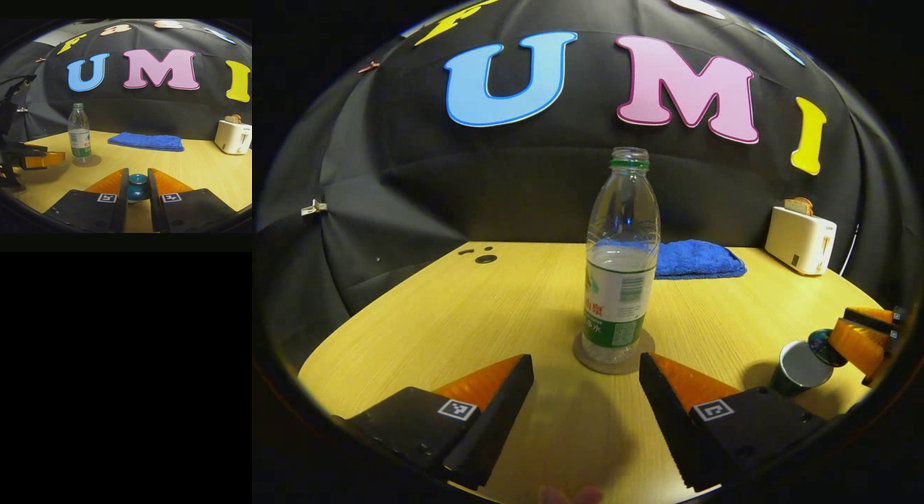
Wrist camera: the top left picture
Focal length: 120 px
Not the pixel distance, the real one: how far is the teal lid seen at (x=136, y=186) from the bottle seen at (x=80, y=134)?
0.245 metres
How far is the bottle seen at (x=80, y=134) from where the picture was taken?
0.303 metres
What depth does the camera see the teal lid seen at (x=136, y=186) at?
0.111 metres
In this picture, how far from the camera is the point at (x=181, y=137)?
0.580 metres
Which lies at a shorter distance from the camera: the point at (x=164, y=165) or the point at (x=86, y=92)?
the point at (x=164, y=165)
